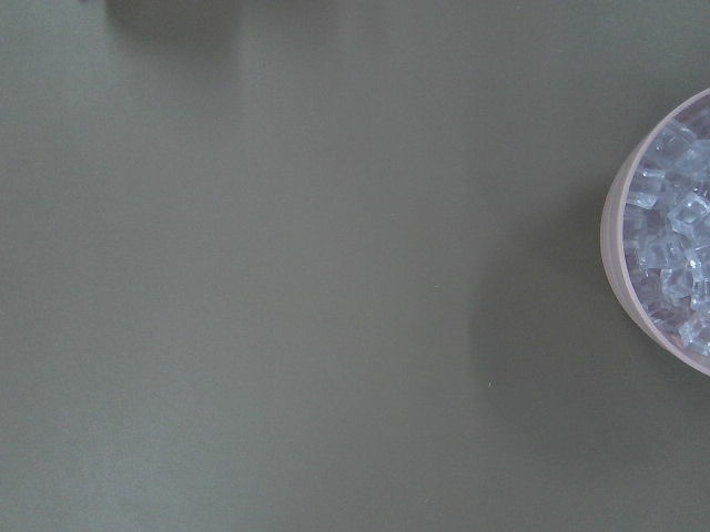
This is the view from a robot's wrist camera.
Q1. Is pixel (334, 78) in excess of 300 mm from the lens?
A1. yep

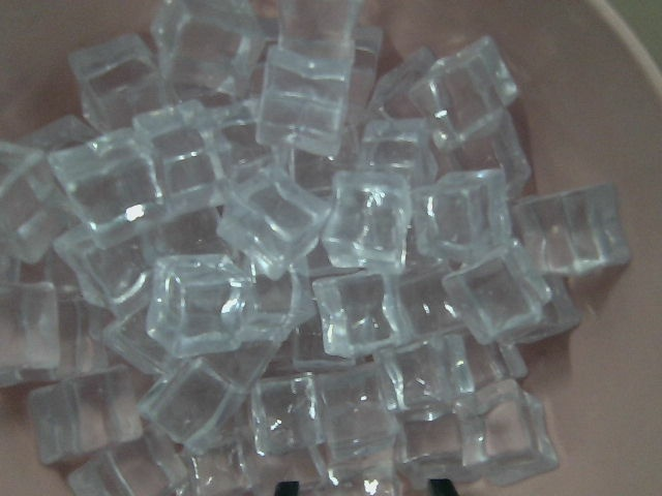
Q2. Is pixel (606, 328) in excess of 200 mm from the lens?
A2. nope

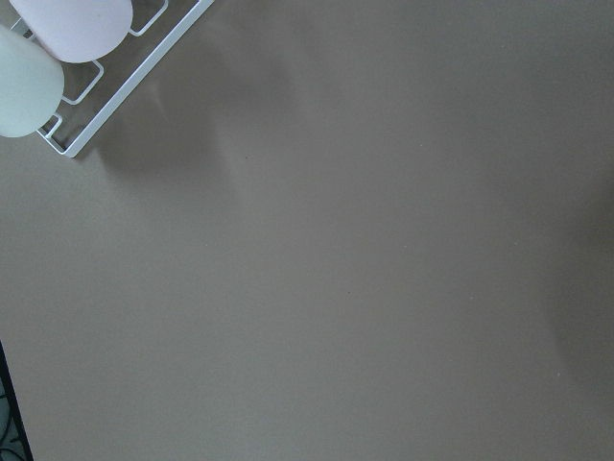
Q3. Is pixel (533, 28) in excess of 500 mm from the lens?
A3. nope

